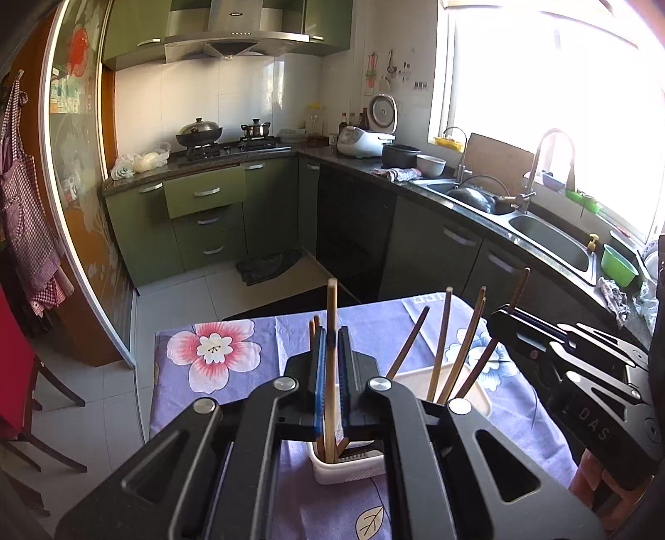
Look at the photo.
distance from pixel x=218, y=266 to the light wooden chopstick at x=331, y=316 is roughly 1.8 m
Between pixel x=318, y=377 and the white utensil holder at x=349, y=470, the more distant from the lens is the white utensil holder at x=349, y=470.
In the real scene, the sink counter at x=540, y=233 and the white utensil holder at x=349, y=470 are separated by 1.1 m, point to point.
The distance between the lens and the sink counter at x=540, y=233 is 0.8 m.
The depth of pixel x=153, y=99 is 1.2 m.
